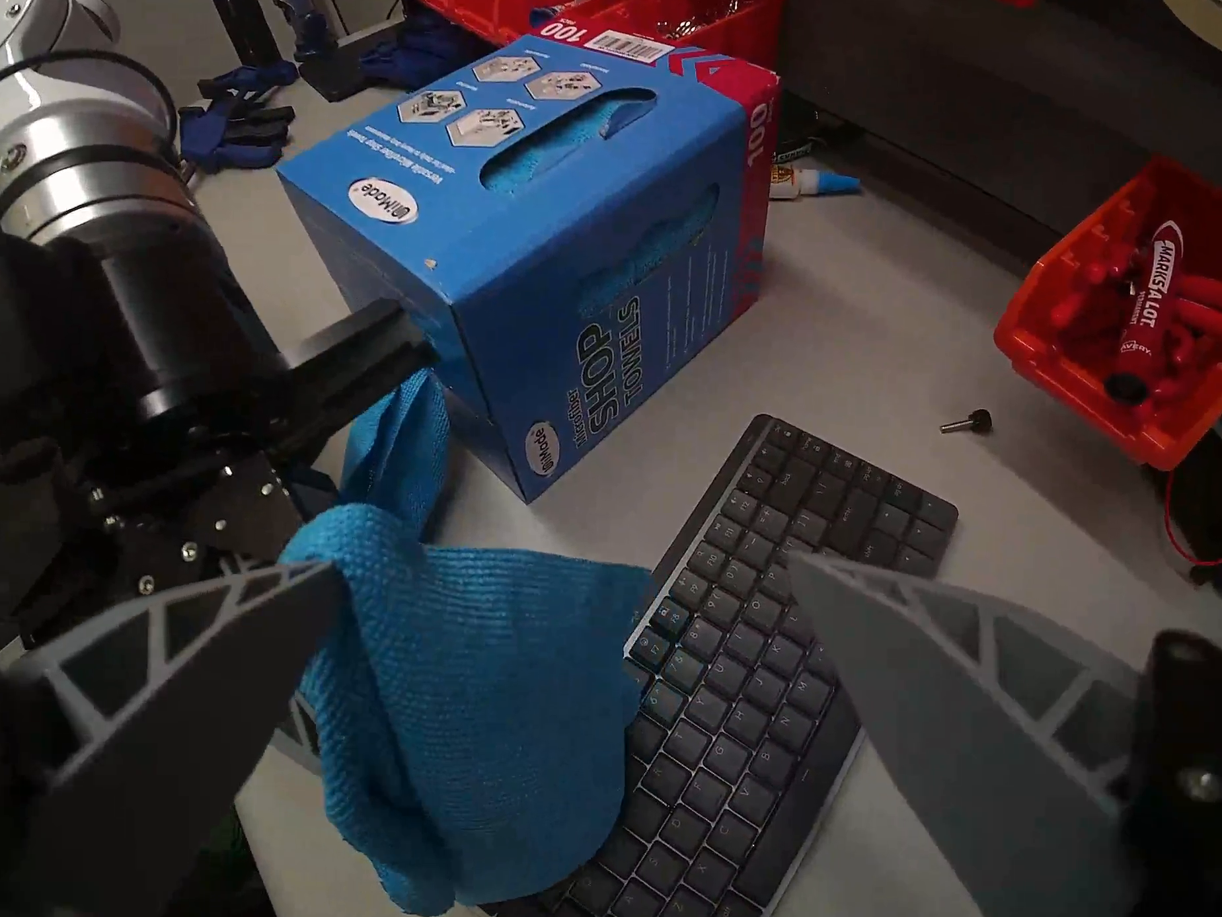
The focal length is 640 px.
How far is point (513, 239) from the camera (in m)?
0.29
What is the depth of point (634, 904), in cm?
25.1
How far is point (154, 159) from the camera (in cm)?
20.5
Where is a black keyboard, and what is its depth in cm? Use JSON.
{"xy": [747, 733], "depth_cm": 28.9}
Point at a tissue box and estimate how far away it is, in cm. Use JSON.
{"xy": [559, 205], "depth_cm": 30.2}
